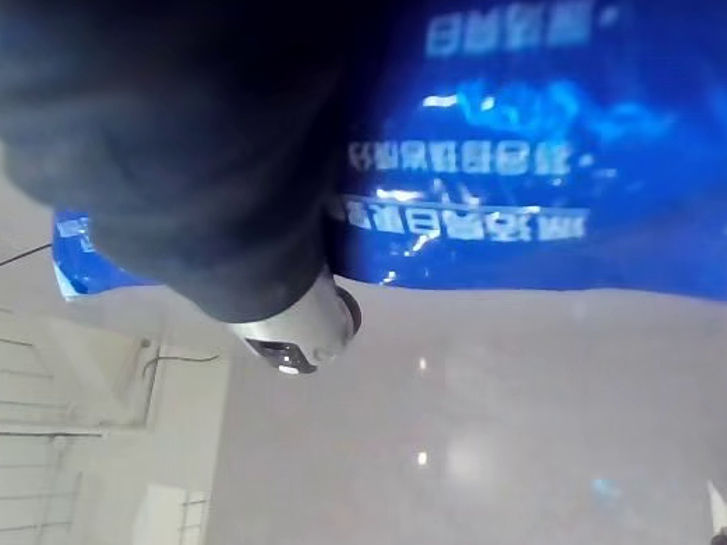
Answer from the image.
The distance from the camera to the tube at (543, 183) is 6.8 centimeters.
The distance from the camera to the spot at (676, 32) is 5.7 centimeters.
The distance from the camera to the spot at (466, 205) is 6.8 centimeters.
